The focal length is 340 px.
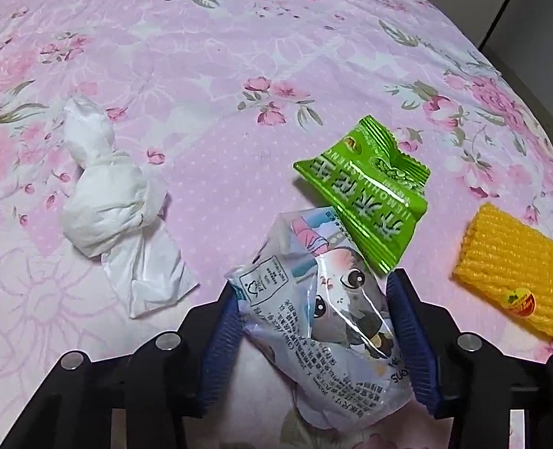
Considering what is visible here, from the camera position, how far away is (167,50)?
194 millimetres

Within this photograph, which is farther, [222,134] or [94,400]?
[222,134]

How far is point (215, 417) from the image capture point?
0.100 m

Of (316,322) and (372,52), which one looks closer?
(316,322)

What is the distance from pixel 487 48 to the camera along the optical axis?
187.6 cm

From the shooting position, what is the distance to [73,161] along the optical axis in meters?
0.142

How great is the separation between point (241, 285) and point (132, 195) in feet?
0.173

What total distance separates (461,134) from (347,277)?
0.511 feet

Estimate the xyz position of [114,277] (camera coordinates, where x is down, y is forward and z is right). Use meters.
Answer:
(0.021, 0.117, -0.062)

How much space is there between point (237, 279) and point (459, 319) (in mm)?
98

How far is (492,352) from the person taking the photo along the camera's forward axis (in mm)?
66

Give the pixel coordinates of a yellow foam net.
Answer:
[518, 276]

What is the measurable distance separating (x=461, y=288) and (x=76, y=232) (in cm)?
16.5

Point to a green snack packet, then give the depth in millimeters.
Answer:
[365, 183], 132 millimeters

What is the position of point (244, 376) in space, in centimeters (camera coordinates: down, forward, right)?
(5.3, 10.9, -1.2)

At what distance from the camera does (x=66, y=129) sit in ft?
0.396

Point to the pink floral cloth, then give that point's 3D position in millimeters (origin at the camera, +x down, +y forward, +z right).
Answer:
[207, 53], at (-111, 199, -48)

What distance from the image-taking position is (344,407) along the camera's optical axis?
0.088 meters

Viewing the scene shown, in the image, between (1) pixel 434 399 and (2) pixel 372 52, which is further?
(2) pixel 372 52

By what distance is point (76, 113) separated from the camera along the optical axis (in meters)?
0.124

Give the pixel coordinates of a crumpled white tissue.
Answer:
[114,205]
